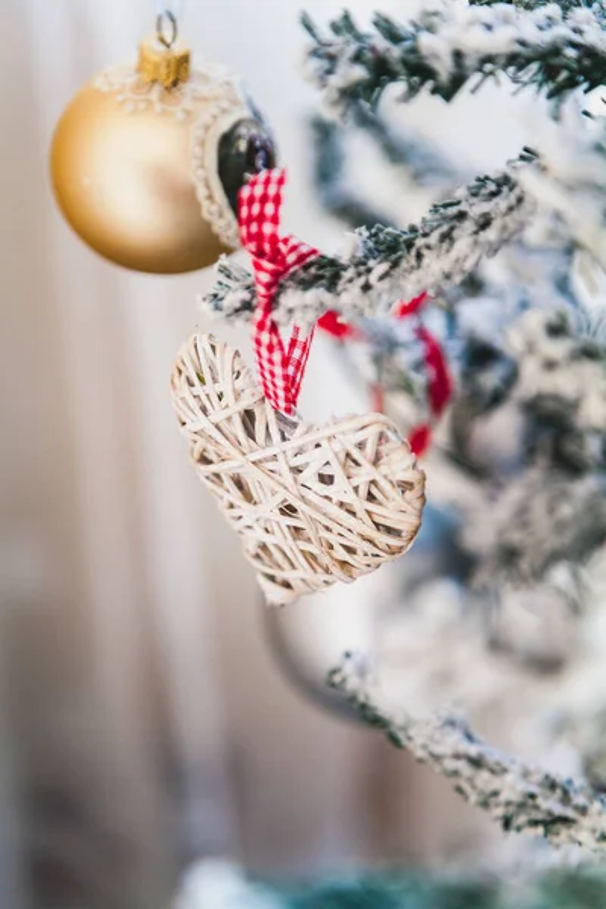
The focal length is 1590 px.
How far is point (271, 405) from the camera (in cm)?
48.3
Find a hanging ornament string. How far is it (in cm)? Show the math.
Pixel: (265, 281)
Edges: (262, 171), (287, 414)
Span in pixels = sqrt((287 - 262)^2 + (414 - 171)^2) = 244 px
True span ≈ 7.5 cm
Depth = focal length * true span / span in pixels = 1590 * 7.5 / 244 = 48.9 cm
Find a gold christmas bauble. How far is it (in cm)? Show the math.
Pixel: (158, 159)
Edges: (115, 259), (200, 65)
Span in pixels = sqrt((200 - 115)^2 + (259 - 65)^2) = 212 px
True span ≈ 7.2 cm
Depth = focal length * true span / span in pixels = 1590 * 7.2 / 212 = 54.0 cm
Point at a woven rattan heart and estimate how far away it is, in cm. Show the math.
Pixel: (296, 477)
Edges: (174, 371), (396, 556)
Span in pixels = sqrt((396 - 174)^2 + (556 - 371)^2) = 289 px
True span ≈ 8.8 cm
Depth = focal length * true span / span in pixels = 1590 * 8.8 / 289 = 48.4 cm
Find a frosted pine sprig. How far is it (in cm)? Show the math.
Pixel: (390, 258)
Edges: (214, 312), (532, 206)
Span in pixels = sqrt((532 - 214)^2 + (312 - 206)^2) = 335 px
True span ≈ 10.1 cm
Depth = focal length * true span / span in pixels = 1590 * 10.1 / 335 = 47.9 cm
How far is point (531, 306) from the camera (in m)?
0.620
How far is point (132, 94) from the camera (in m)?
0.540
